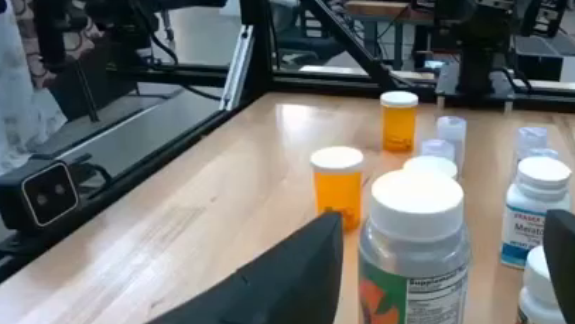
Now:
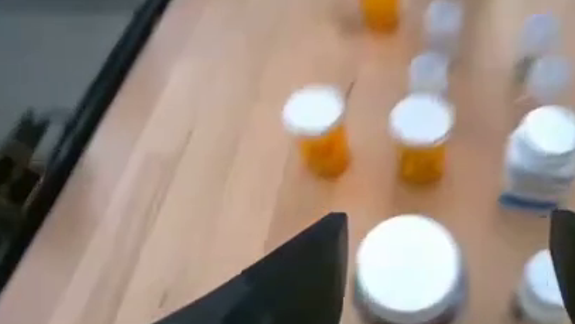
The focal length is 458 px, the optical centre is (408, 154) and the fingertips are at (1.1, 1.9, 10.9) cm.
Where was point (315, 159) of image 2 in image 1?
[332, 189]
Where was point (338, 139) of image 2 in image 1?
[355, 185]
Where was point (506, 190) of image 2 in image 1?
[507, 240]
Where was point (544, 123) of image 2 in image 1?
[537, 162]
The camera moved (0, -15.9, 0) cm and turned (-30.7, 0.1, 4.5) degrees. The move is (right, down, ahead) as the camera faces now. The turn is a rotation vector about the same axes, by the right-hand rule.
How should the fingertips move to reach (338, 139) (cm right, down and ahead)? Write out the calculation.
Match in image 1: (355, 185)
Lens distortion: small
With the camera's turn undone = (355, 185) rotated by (30.7, -0.1, -4.5) degrees = (340, -72)
Shift in y = -72 - 139 = -211 px
Pixels from centre = -72 - 154 = -226 px
Depth = (focal length * move down - pixels from centre * move ahead) / shift = (458 * (-15.9) - (-226) * 0) / (-211) = (-7282.2 - 0) / (-211) = -7282.2 / (-211) = 34.5 cm
Right of the camera = (x - centre x) * depth / focal length = (338 - 408) * 34.5 / 458 = -5.3 cm
Down from the camera = (y - centre y) * depth / focal length = (139 - 154) * 34.5 / 458 = -1.1 cm
Offset = (right, down, depth) - fingertips = (-5.3, -1.1, 34.5) - (1.1, 1.9, 10.9) = (-6.4, -3.0, 23.6) cm
Between the fingers? no
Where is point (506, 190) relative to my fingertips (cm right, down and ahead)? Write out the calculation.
Match in image 1: (507, 240)
Lens distortion: small
With the camera's turn undone = (507, 240) rotated by (30.7, -0.1, -4.5) degrees = (508, -22)
Shift in y = -22 - 190 = -212 px
Pixels from centre = -22 - 154 = -176 px
Depth = (focal length * move down - pixels from centre * move ahead) / shift = (458 * (-15.9) - (-176) * 0) / (-212) = (-7282.2 - 0) / (-212) = -7282.2 / (-212) = 34.4 cm
Right of the camera = (x - centre x) * depth / focal length = (506 - 408) * 34.4 / 458 = 7.4 cm
Down from the camera = (y - centre y) * depth / focal length = (190 - 154) * 34.4 / 458 = 2.7 cm
Offset = (right, down, depth) - fingertips = (7.4, 2.7, 34.4) - (1.1, 1.9, 10.9) = (6.3, 0.8, 23.5) cm
Between the fingers? no
